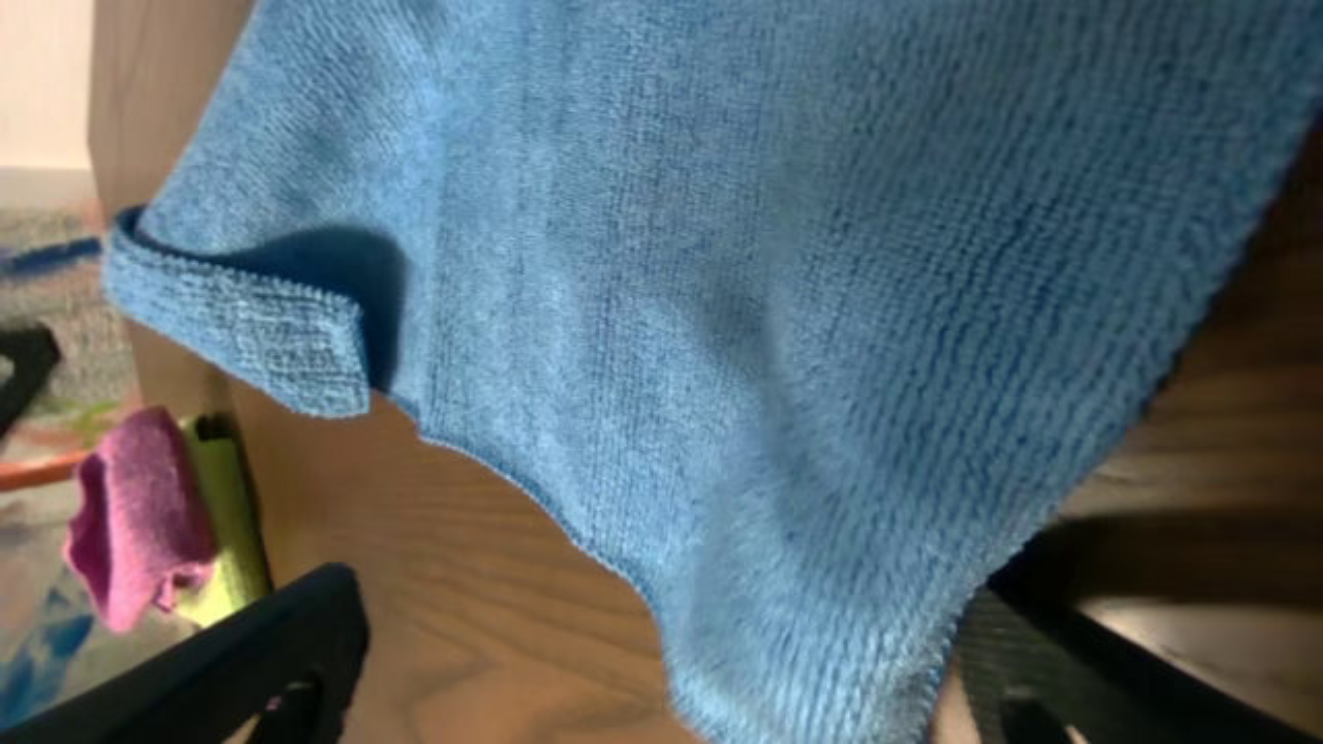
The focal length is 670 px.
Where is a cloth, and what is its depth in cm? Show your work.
Pixel: (139, 546)
Opposite edges: (98, 448), (172, 597)
Size in pixels = sqrt((172 - 98)^2 + (597 - 448)^2) = 166 px
Actual size: about 10.8 cm
Depth = focal length * actual size / size in pixels = 670 * 10.8 / 166 = 43.6 cm
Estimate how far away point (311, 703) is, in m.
0.083
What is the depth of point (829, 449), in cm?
8.3
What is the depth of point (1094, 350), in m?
0.065
